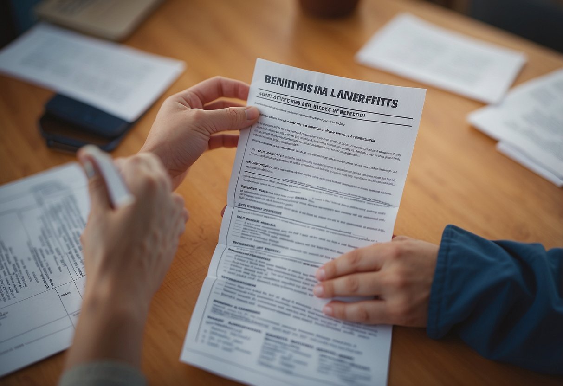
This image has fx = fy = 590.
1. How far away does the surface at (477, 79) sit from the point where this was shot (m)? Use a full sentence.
The camera is separated from the surface at (477, 79) by 0.939 m.
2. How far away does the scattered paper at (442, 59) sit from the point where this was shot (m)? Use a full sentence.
The camera is separated from the scattered paper at (442, 59) by 0.980 m.
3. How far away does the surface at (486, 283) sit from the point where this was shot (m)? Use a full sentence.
The camera is separated from the surface at (486, 283) by 0.592 m.
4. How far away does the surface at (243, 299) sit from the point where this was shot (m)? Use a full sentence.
The camera is separated from the surface at (243, 299) by 0.626 m.
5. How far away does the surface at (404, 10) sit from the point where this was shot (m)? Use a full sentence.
The camera is separated from the surface at (404, 10) by 1.105 m.
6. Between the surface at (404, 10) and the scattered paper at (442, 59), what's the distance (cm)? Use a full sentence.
The Euclidean distance from the surface at (404, 10) to the scattered paper at (442, 59) measures 17.8 cm.
